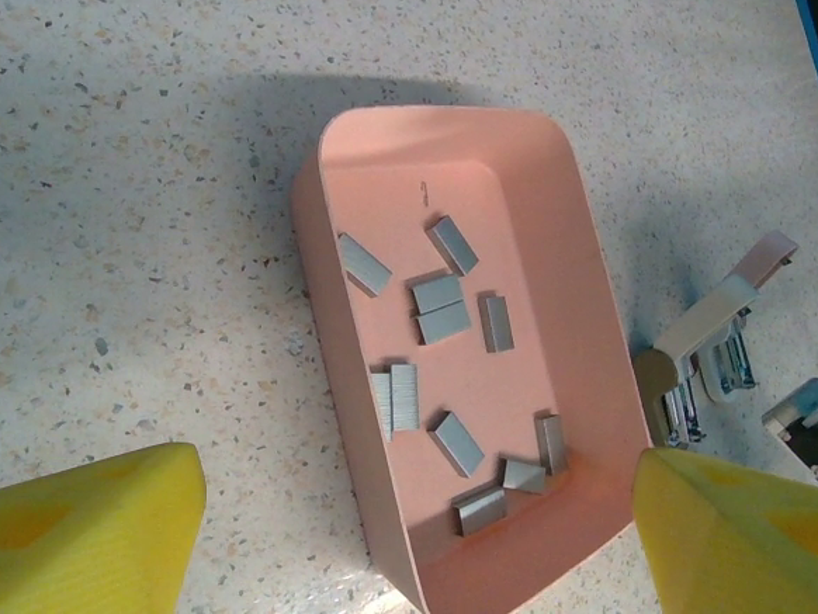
What's the approach distance from the fingertips to the pink tray at pixel 391,170? In m, please.
about 0.170 m
Relative to where the hand is now, is the pink tray at pixel 391,170 left or right?
left
How far do you have to raise or lower the gripper, in its own frame, to point straight at the pink tray at pixel 391,170? In m, please.
up: 0.004 m
